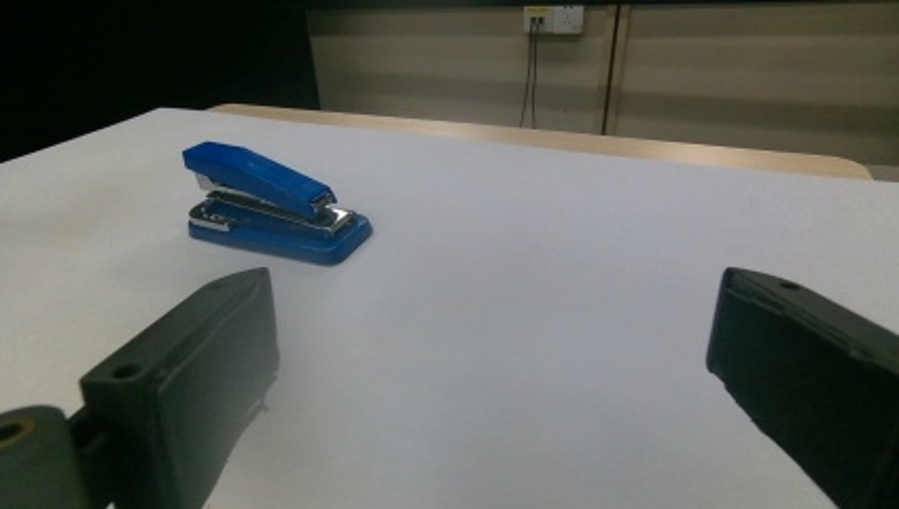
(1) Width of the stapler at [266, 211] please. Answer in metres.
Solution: Around 0.057 metres, I'd say.
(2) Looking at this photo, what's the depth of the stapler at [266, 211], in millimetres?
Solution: The depth is 304 millimetres.
